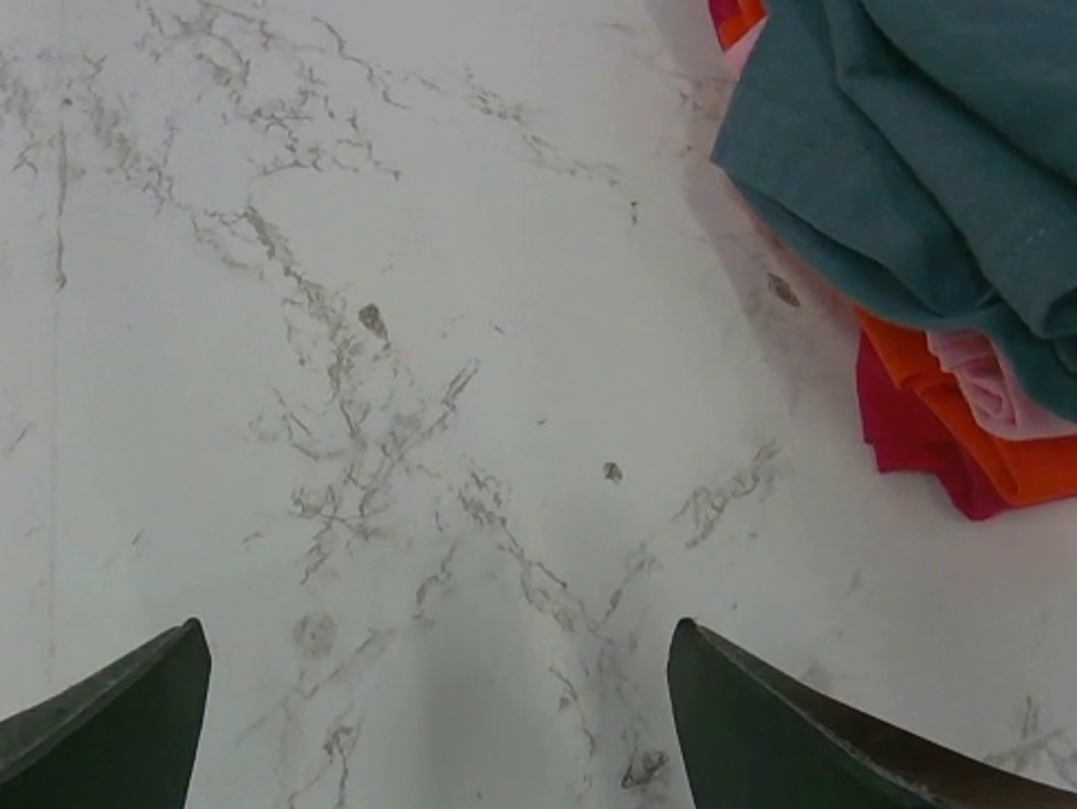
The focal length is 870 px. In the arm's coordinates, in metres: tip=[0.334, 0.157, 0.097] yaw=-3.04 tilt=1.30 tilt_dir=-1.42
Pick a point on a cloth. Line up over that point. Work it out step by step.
Cloth: pixel (871, 173)
Spot straight below the gripper: (496, 742)
Gap right in the image ≈ 0.100 m
Gap up in the image ≈ 0.117 m
Image right, in the arm's axes = (cos(yaw), sin(yaw)) = (cos(-3.04), sin(-3.04)) = (-0.995, -0.101)
Image up, in the arm's axes = (-sin(yaw), cos(yaw)) = (0.101, -0.995)
Move = gap right × image right + gap up × image up = 0.100 × (-0.995, -0.101) + 0.117 × (0.101, -0.995) = (-0.088, -0.127) m
Target = tip + move = (0.334, 0.157) + (-0.088, -0.127) = (0.246, 0.030) m
Distance to move = √((-0.088)² + (-0.127)²) = 0.155 m
Lined up to begin with (within 0.02 m)? 0.155 ≥ 0.02, so no
